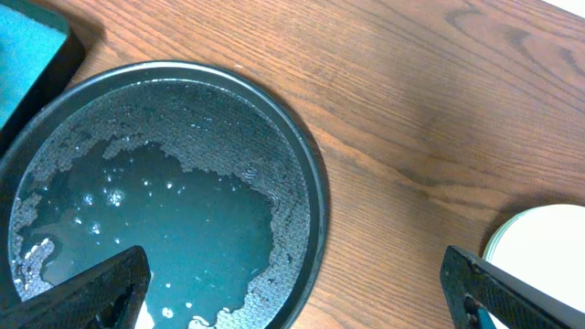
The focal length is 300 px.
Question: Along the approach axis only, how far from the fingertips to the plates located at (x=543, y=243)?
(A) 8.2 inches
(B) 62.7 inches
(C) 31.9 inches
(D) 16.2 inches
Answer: (A)

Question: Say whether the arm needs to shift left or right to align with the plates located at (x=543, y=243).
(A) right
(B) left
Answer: (A)

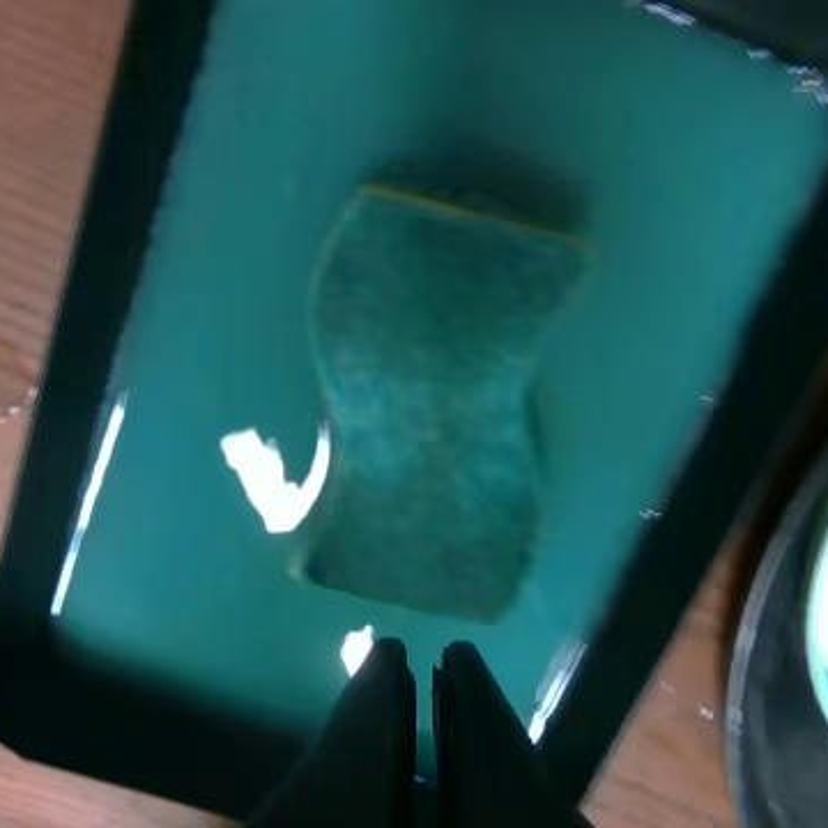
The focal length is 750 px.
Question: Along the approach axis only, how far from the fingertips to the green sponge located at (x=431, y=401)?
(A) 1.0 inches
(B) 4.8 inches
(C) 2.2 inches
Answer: (B)

